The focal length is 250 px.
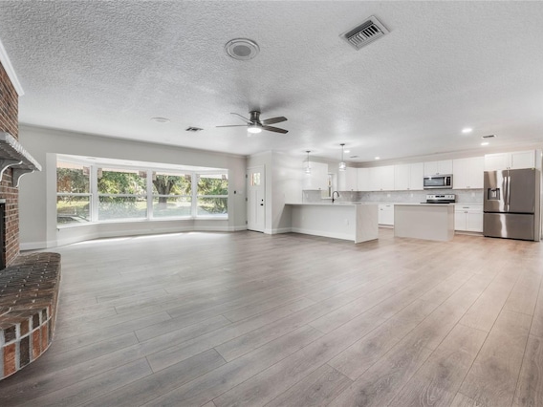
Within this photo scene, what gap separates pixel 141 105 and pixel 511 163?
337 inches

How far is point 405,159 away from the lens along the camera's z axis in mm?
8795

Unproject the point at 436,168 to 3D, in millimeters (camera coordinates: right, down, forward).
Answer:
(5134, -1091, 7920)

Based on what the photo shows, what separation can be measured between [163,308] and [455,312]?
268 cm

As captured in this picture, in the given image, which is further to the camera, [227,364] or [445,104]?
[445,104]

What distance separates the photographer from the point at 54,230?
5167mm

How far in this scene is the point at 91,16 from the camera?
6.41 feet

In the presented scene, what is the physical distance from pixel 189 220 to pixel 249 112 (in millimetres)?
4958

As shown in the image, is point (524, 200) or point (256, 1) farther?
point (524, 200)

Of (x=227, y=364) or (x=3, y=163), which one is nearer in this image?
(x=227, y=364)

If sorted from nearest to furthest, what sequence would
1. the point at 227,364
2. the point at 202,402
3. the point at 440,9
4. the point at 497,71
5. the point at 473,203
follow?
the point at 202,402 < the point at 227,364 < the point at 440,9 < the point at 497,71 < the point at 473,203

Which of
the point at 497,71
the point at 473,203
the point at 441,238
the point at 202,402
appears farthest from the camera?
the point at 473,203

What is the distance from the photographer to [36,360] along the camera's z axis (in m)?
1.61

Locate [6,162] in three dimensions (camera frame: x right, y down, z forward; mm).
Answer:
(-2481, -381, 2343)

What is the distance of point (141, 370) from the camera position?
1524 millimetres

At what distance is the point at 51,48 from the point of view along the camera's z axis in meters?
2.37

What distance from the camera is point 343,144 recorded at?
6.62 metres

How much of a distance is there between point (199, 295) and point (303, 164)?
6231mm

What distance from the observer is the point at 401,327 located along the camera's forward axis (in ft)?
6.71

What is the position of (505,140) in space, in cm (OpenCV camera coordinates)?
(558, -150, 608)

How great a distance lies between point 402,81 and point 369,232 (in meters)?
3.88

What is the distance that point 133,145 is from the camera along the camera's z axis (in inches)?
244

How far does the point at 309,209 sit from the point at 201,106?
4429 millimetres
